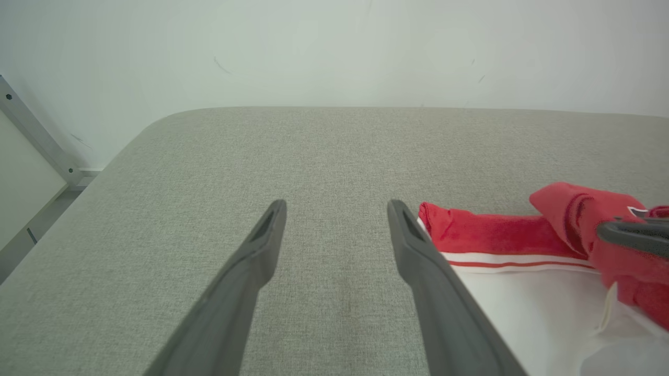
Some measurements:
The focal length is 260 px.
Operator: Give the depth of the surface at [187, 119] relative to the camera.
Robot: That's 41.4 centimetres.
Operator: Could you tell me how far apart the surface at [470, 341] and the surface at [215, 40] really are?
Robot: About 62.0 centimetres.
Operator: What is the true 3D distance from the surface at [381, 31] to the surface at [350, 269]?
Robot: They're about 47.8 centimetres apart.
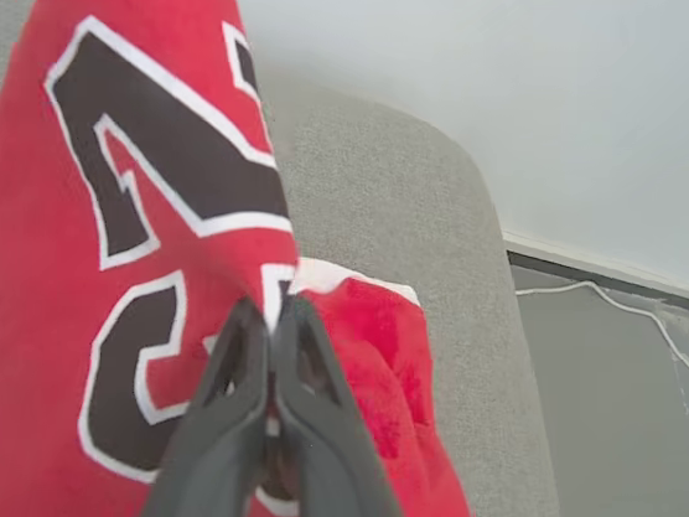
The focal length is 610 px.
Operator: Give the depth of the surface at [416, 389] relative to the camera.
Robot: That's 34.3 centimetres.
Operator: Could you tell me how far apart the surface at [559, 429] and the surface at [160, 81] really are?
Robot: About 90.6 centimetres.
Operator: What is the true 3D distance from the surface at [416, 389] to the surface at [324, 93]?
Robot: They're about 25.4 centimetres apart.
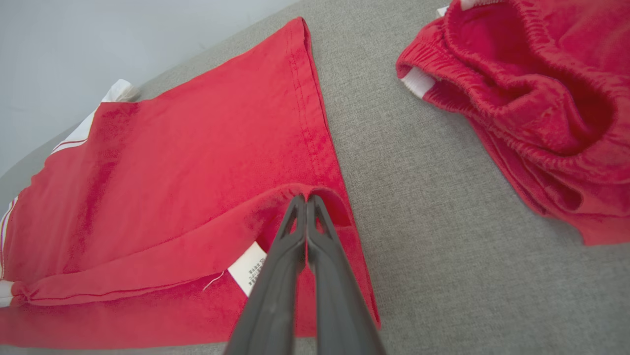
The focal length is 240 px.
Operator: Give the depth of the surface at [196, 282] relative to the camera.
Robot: That's 15.6 centimetres.
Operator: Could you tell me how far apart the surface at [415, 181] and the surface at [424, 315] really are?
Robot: About 6.9 centimetres.
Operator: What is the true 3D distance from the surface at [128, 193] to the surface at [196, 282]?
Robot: They're about 12.2 centimetres apart.
